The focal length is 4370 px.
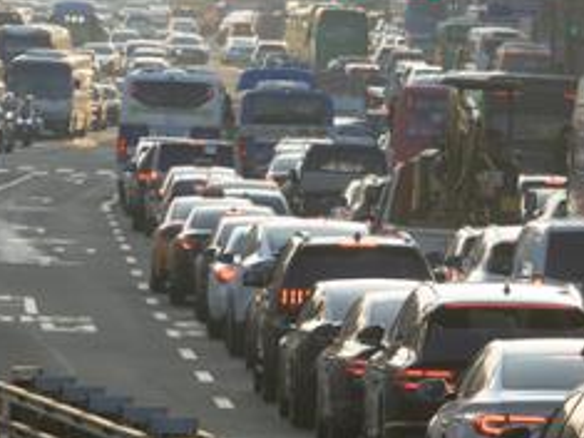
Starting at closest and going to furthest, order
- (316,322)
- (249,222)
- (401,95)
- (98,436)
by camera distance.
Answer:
(98,436) → (316,322) → (249,222) → (401,95)

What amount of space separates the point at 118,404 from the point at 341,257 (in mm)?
14753

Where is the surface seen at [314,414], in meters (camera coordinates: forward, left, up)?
(40.54, -0.21, -1.81)

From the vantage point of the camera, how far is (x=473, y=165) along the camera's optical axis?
5981cm

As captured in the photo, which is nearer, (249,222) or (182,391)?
(182,391)

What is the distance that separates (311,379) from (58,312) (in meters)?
17.8

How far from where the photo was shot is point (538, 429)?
26670 millimetres

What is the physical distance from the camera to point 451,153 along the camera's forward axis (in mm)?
60094

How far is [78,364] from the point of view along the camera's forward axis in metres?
48.7

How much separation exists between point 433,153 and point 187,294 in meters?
4.04

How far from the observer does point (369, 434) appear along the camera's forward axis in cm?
3435

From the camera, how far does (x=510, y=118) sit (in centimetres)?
7336

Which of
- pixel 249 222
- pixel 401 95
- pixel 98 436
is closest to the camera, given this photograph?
pixel 98 436

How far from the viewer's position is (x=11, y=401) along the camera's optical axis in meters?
32.1

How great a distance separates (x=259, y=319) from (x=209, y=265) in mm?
9236

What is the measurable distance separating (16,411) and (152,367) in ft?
53.9

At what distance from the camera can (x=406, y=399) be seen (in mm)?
32919

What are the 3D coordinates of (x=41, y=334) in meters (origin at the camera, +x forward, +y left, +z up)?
(53.42, 3.07, -1.41)

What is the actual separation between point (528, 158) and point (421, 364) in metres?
40.5

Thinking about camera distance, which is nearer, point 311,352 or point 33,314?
point 311,352

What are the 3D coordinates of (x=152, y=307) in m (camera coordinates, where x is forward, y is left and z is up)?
(59.61, 1.90, -1.20)

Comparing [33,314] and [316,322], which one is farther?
[33,314]

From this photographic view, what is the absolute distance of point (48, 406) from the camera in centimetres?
3021
